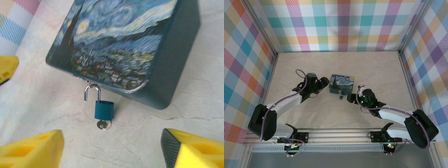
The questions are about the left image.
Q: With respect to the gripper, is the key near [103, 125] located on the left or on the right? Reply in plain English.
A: Horizontally, the key near [103, 125] is offset from the gripper to the left.
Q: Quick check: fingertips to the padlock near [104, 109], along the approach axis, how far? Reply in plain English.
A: For the fingertips to be even with the padlock near [104, 109], the arm must advance 7.5 cm.
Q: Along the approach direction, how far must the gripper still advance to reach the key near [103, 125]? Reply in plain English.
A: Along the gripper's pointing direction, the key near [103, 125] lies ahead of the fingertips by 8.0 cm.
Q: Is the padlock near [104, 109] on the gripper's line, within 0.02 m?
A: no
